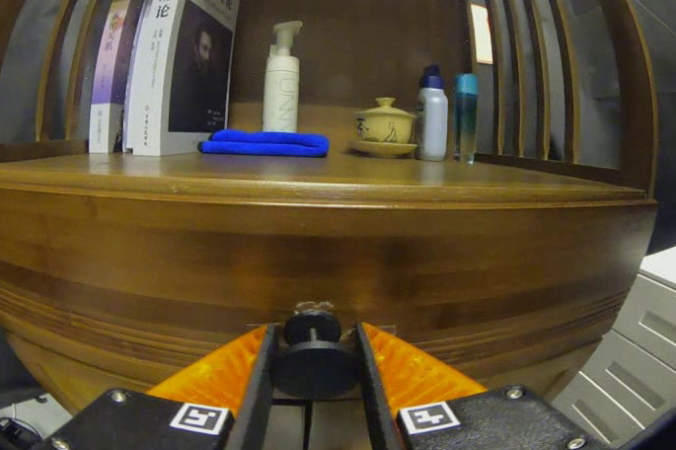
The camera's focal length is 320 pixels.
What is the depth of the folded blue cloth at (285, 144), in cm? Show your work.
Real span ≈ 13.7 cm
Edge pixels: (204, 141), (329, 146)
Span in the image = √((329 − 204)² + (146 − 141)²) = 125 px
Depth = focal length × real span / span in the image = 320 × 13.7 / 125 = 35.1 cm
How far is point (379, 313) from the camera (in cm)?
15.2
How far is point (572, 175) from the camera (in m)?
0.253
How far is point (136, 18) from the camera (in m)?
0.292
